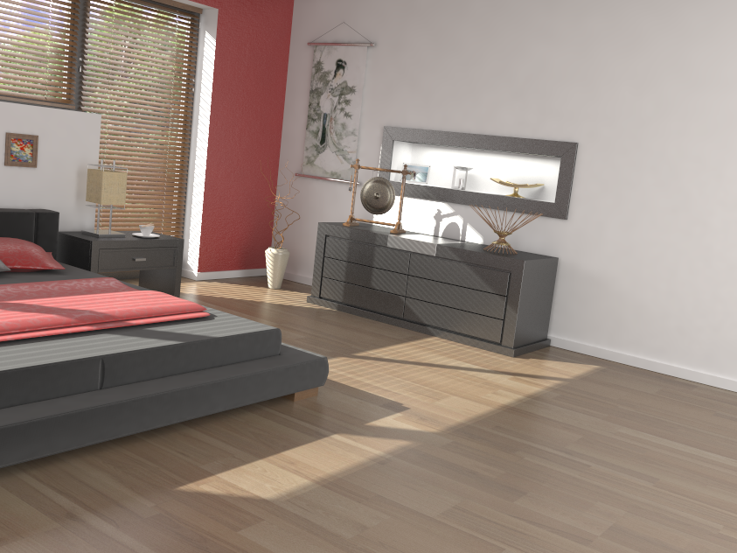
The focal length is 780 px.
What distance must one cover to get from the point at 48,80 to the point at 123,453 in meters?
3.38

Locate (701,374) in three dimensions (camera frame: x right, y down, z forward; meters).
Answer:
(2.02, 0.60, 4.63)

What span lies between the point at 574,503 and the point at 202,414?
144cm

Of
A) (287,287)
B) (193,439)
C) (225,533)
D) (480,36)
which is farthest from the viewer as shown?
(287,287)

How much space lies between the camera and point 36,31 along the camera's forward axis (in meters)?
5.05

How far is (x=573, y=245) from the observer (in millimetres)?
5109

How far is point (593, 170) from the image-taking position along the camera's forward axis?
5.00 m

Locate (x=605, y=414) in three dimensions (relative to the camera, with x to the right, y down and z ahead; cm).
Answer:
(118, 68, 382)

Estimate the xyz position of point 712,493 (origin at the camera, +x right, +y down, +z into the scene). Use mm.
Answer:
(1324, 835, 2946)

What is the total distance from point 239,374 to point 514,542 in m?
1.34

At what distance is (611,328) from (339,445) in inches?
102

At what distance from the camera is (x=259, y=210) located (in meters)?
6.64

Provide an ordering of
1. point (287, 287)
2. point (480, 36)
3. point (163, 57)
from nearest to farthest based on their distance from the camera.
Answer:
point (480, 36), point (163, 57), point (287, 287)

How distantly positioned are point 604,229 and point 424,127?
1598 millimetres

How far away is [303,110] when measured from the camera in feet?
21.4

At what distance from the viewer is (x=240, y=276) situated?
6581 mm

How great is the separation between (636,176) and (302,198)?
2.85 metres

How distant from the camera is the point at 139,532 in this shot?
2.24 metres

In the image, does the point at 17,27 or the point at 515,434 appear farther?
the point at 17,27

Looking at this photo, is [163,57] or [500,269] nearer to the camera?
[500,269]

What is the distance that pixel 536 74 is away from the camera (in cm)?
520

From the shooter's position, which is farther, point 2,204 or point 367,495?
point 2,204

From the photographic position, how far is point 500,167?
569cm
